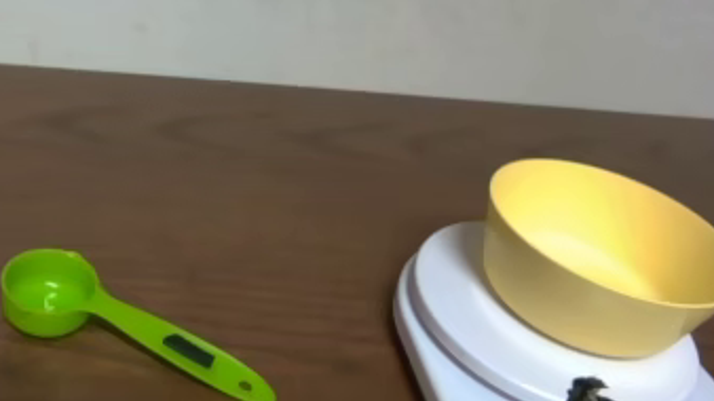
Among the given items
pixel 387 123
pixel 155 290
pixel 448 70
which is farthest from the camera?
pixel 448 70

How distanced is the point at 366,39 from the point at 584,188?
0.289 metres

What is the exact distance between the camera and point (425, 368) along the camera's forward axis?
1.082 feet

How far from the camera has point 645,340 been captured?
1.069 ft

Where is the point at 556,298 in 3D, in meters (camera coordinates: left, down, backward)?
(-0.085, 0.043, -0.322)

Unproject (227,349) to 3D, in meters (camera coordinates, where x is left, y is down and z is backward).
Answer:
(0.065, 0.073, -0.334)

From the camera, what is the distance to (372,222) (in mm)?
468

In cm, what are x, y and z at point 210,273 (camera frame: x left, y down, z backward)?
(8.3, 4.1, -38.0)

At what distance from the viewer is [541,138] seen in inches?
25.92

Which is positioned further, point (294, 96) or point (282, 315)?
point (294, 96)

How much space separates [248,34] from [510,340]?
1.231 feet

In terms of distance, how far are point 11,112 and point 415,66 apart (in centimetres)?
36.6

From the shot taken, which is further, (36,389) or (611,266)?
(611,266)

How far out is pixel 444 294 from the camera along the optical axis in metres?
0.353

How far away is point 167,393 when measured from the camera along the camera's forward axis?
0.989 feet

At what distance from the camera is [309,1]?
1.956 feet

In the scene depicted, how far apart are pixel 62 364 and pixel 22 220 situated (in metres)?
0.117

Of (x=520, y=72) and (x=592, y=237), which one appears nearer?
(x=592, y=237)

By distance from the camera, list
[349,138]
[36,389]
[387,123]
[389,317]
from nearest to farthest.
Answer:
[36,389]
[389,317]
[349,138]
[387,123]

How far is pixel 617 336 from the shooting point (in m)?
0.323

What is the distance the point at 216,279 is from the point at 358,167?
18.5cm

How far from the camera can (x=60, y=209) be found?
0.394 meters
